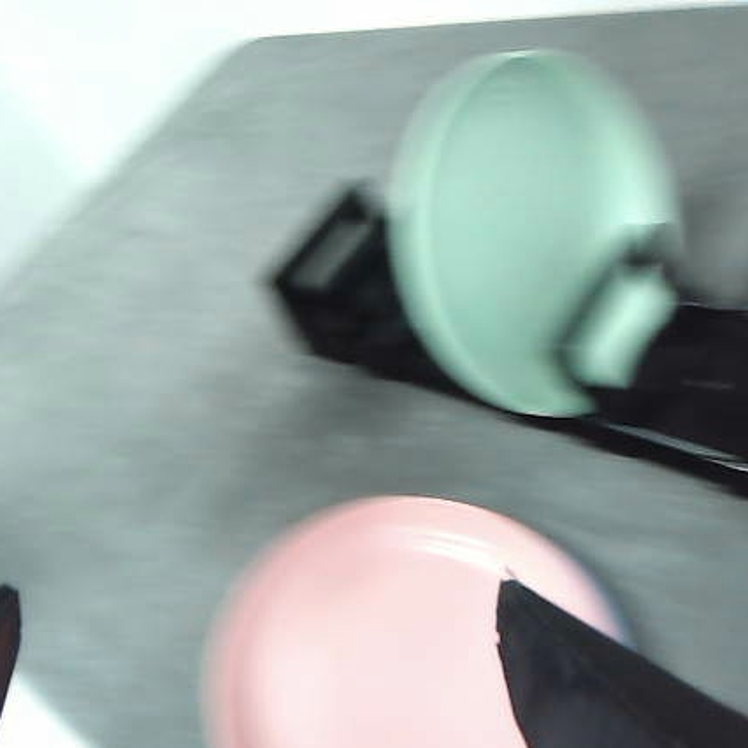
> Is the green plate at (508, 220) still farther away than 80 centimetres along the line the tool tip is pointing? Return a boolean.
False
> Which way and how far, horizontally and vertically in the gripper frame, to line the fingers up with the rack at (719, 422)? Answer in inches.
Right by 9 inches, down by 3 inches
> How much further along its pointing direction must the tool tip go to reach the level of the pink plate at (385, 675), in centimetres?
24 centimetres
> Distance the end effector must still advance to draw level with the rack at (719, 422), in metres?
0.28 metres
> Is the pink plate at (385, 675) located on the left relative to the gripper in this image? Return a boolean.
False
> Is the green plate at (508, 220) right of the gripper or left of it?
Right
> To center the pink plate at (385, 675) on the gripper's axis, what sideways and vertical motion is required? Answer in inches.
Right by 3 inches, down by 8 inches
